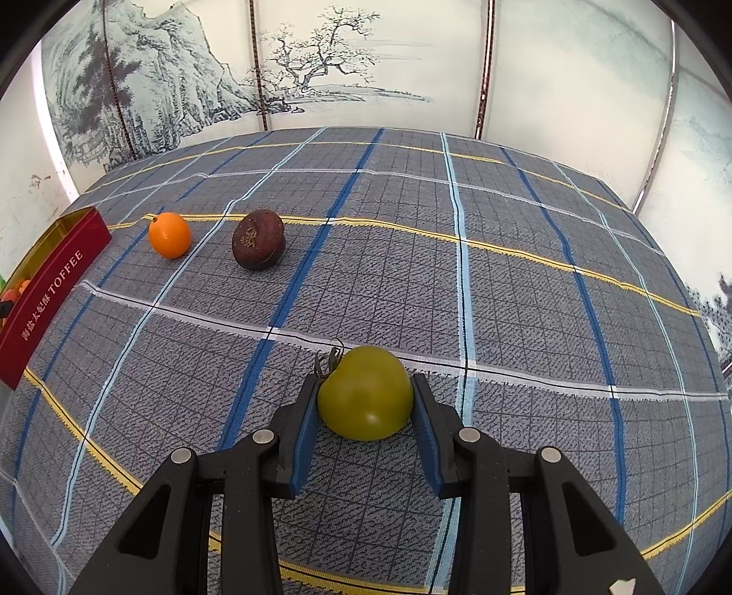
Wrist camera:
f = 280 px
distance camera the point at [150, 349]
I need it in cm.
14.0cm
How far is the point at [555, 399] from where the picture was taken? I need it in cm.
11.8cm
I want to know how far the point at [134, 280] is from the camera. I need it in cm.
18.2cm
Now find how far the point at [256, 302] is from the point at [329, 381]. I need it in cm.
8.6cm
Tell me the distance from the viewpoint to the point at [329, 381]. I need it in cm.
10.4cm
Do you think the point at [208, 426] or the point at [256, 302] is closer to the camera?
the point at [208, 426]
